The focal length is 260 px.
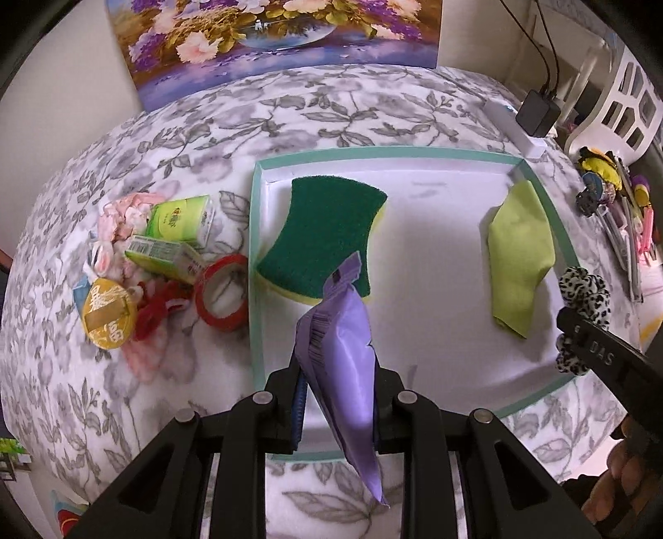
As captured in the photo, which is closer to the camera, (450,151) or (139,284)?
(139,284)

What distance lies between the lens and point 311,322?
9.1cm

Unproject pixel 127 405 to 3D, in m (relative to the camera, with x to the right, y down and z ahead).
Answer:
(-0.184, 0.109, 0.156)

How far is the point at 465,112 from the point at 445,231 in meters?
0.246

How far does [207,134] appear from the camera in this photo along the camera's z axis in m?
0.266

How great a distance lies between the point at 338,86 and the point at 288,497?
1.564 ft

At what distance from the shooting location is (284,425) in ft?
0.230

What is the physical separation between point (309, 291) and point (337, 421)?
3.55 inches

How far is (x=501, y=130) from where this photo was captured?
0.265 metres

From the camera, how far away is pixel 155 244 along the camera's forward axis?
157 mm

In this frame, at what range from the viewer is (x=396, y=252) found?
0.639 feet

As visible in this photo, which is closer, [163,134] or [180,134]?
[180,134]

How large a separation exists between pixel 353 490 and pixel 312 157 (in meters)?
0.268

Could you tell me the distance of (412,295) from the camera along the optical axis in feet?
0.598

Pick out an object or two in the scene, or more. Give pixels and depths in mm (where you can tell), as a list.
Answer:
- lime green cloth (518, 257): 171 mm
- red tape roll (222, 292): 191 mm
- yellow round tin (109, 319)
- purple packet (344, 357): 80 mm

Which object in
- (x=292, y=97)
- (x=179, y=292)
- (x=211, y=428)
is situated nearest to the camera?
(x=211, y=428)

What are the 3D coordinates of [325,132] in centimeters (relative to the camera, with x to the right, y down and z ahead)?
(-0.5, -17.2, 25.2)

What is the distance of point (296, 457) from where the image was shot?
0.411ft
